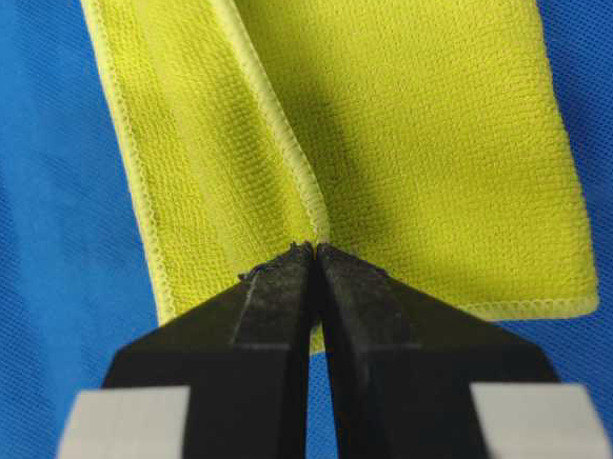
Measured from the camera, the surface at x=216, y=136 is 18.0 centimeters away.
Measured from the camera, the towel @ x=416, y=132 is 18.9 centimeters away.
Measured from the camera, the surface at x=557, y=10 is 21.1 centimeters away.
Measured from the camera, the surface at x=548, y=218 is 18.2 centimeters away.
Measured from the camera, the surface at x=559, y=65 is 21.0 centimeters away.
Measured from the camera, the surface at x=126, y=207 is 21.6 centimeters away.
